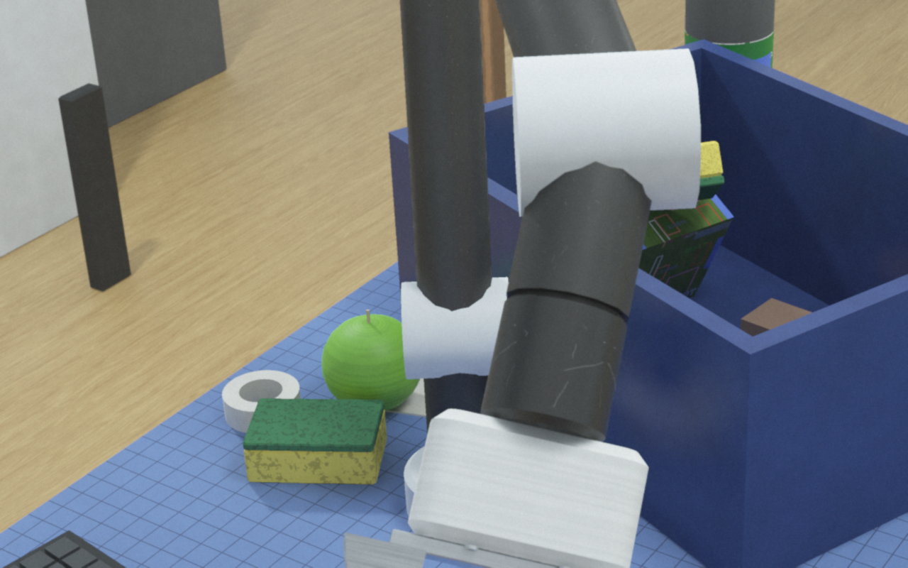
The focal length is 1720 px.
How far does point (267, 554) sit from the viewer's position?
3.630ft

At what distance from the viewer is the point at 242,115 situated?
364.0 centimetres

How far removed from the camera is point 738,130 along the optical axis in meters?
1.376

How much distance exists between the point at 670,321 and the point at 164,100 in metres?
2.845

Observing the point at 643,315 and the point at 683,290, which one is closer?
the point at 643,315

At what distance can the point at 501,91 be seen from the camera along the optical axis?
10.342 feet

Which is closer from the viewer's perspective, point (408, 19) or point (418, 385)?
point (408, 19)

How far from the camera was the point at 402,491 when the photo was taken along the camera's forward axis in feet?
3.807

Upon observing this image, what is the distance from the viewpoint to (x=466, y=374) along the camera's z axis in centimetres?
106.3

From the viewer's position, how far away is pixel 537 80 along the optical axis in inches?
24.84

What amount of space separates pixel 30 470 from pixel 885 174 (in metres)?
1.599

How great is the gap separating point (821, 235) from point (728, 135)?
120mm

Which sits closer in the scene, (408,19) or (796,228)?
(408,19)

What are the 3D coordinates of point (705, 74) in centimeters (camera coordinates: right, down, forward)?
(20.4, -16.9, 139.2)

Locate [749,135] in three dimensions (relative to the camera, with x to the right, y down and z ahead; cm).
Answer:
(23.5, -11.8, 136.7)

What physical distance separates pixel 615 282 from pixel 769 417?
1.321 ft

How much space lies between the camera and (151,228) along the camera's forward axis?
3181 millimetres
